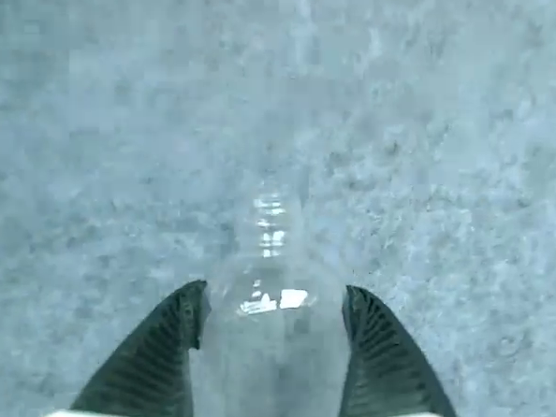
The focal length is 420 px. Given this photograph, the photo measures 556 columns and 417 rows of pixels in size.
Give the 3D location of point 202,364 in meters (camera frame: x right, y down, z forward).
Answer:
(-0.021, 0.044, 0.120)

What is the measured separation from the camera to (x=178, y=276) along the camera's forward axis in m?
0.126

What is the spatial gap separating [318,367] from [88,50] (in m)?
0.111

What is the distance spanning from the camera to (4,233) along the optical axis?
0.121 metres

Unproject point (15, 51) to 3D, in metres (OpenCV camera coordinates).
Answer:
(-0.072, -0.043, 0.119)

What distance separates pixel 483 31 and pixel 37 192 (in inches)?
5.49

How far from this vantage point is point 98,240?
12.3cm

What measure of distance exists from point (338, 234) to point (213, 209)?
1.51 inches

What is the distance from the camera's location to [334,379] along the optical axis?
0.405 ft

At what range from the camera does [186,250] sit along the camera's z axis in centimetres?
12.5

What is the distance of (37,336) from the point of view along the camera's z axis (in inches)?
4.89

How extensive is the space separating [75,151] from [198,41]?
0.154 ft

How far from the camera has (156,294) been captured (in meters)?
0.126

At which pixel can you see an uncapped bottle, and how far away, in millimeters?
(271, 349), 120 millimeters

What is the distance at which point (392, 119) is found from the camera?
127 mm
